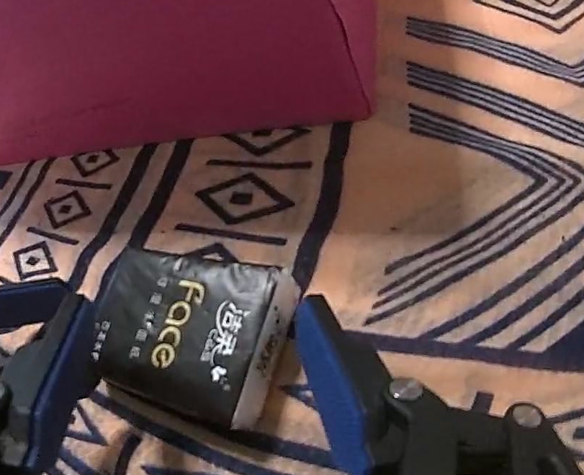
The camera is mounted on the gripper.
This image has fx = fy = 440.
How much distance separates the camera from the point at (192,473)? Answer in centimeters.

11.8 cm, roughly.

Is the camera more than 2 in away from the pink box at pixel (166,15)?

Yes.

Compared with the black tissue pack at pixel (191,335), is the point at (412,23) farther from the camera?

Yes.

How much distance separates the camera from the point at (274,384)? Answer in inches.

Roughly 5.0 in.

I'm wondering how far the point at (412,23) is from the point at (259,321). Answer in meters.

It comes to 0.147 m.

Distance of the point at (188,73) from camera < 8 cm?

No.

